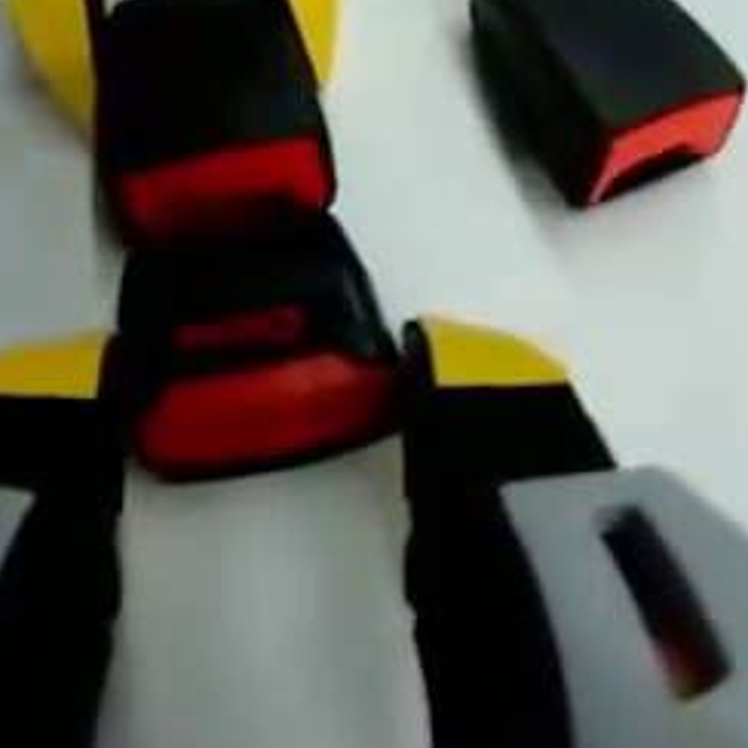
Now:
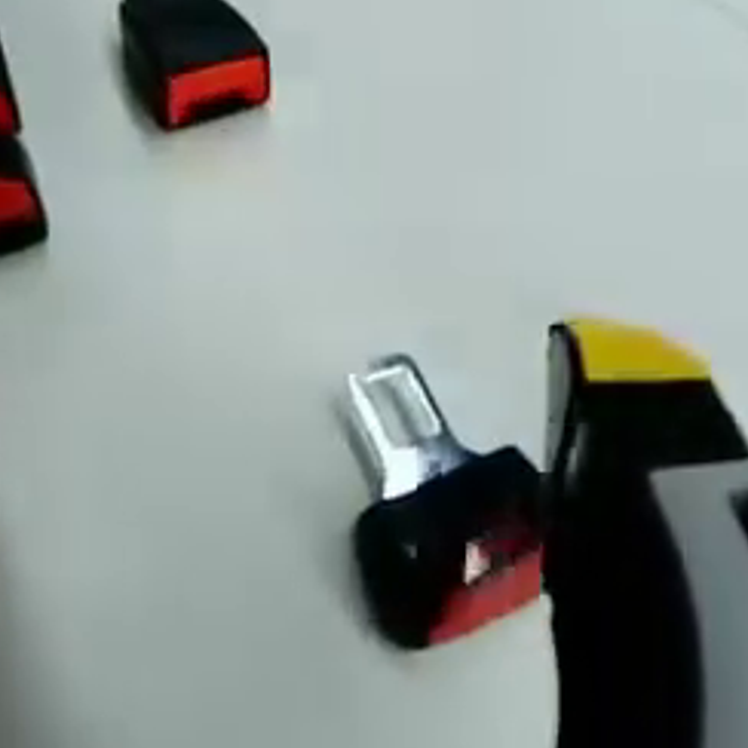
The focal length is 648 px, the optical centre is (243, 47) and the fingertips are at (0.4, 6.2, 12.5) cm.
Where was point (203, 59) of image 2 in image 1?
[654, 96]
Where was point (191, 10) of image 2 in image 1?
out of view
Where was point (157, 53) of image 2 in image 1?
[563, 68]
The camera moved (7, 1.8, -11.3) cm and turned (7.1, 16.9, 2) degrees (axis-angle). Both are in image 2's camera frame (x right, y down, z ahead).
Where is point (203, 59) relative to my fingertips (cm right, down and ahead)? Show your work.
Match in image 1: (654, 96)
Lens distortion: too large to triangulate
Depth by eye ≈ 25.2 cm
Right of the camera = (x − centre x) × depth ÷ focal length = (203 − 243) × 25.2 ÷ 648 = -1.6 cm
Down from the camera = (y − centre y) × depth ÷ focal length = (59 − 47) × 25.2 ÷ 648 = 0.5 cm
From the fingertips = (right, down, depth) − fingertips = (-1.6, 0.5, 25.2) − (0.4, 6.2, 12.5) = (-2.0, -5.7, 12.7) cm
Between the fingers? no
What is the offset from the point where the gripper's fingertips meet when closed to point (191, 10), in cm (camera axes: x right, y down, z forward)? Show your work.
Match in image 1: out of view, so can't triangulate
Depth by eye ≈ 28.4 cm
Right of the camera = (x − centre x) × depth ÷ focal length = (191 − 243) × 28.4 ÷ 648 = -2.3 cm
Down from the camera = (y − centre y) × depth ÷ focal length = (10 − 47) × 28.4 ÷ 648 = -1.6 cm
From the fingertips = (right, down, depth) − fingertips = (-2.3, -1.6, 28.4) − (0.4, 6.2, 12.5) = (-2.7, -7.8, 15.9) cm
Between the fingers? no
